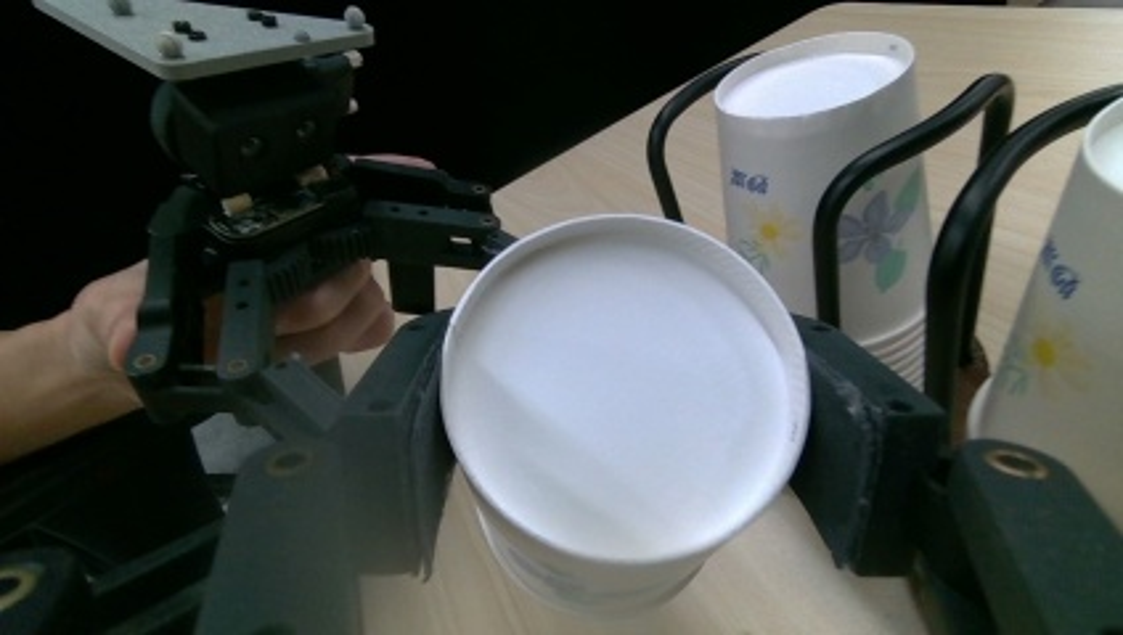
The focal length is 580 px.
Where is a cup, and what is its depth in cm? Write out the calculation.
Location: (626, 392)
Edges: (463, 467), (801, 344)
Span in the image = √((801 − 463)² + (467 − 344)²) = 360 px
Actual span ≈ 5.1 cm
Distance = focal length × actual span / span in the image = 580 × 5.1 / 360 = 8.2 cm
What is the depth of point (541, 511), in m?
0.076
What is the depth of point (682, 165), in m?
0.433
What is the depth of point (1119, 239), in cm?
9.1
